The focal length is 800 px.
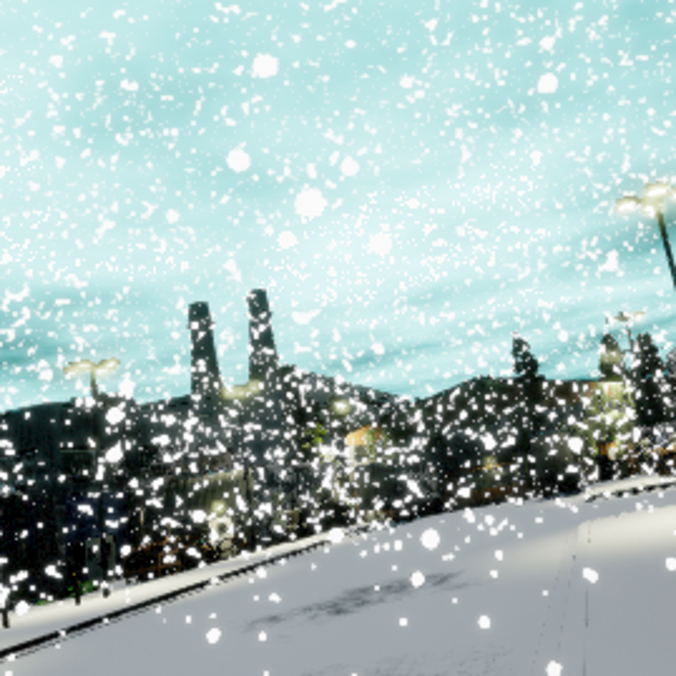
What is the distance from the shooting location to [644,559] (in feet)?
54.6

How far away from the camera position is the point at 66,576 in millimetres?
46862

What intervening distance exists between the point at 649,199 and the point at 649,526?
33.0 ft

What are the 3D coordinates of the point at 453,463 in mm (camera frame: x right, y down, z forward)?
(10417, 10227, 68897)

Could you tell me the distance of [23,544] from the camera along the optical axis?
4650cm

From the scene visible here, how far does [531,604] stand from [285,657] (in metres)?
4.69

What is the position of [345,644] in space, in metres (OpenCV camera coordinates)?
(0.31, 5.51, 15.56)

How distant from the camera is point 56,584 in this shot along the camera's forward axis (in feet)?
151

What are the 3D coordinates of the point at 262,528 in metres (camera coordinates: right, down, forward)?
(-4.05, 11.32, 51.95)

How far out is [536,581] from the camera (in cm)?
1844

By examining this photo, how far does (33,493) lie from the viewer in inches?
1866

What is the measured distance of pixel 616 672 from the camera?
8.90 m

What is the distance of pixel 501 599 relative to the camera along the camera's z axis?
17.0 meters

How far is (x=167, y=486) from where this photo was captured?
5388 centimetres
